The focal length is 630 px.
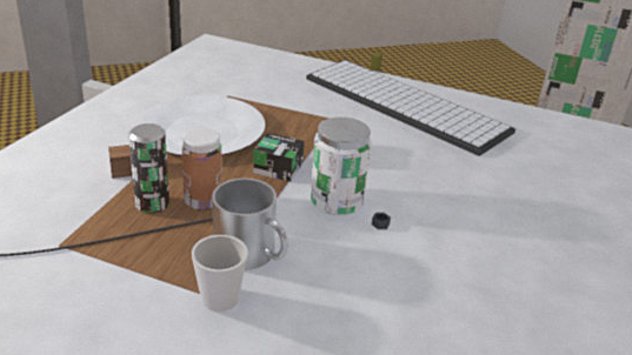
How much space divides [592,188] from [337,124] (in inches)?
18.46

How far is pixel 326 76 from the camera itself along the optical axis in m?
1.39

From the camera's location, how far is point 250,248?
854mm

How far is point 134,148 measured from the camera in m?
0.90

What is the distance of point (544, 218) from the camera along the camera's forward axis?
1.03 m

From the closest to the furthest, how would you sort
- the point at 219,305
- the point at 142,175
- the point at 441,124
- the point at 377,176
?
the point at 219,305 → the point at 142,175 → the point at 377,176 → the point at 441,124

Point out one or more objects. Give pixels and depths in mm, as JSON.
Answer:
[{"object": "jar", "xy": [340, 165], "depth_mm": 939}, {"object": "box", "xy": [278, 156], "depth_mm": 1041}, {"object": "mug", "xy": [250, 225], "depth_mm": 832}]

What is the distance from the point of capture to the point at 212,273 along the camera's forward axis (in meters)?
0.76

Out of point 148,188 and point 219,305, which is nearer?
point 219,305

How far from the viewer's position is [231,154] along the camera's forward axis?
112.1 centimetres

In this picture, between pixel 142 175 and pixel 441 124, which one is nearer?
pixel 142 175

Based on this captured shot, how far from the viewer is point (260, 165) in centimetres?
106.1

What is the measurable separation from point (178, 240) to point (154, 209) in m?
0.07

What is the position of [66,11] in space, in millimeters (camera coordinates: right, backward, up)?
(-1011, -2475, 674)

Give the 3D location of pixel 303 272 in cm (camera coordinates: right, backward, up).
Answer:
(-1.9, -88.1, -13.0)

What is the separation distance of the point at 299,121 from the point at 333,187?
311 millimetres

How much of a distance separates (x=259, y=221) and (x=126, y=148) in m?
0.33

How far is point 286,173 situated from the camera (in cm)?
105.4
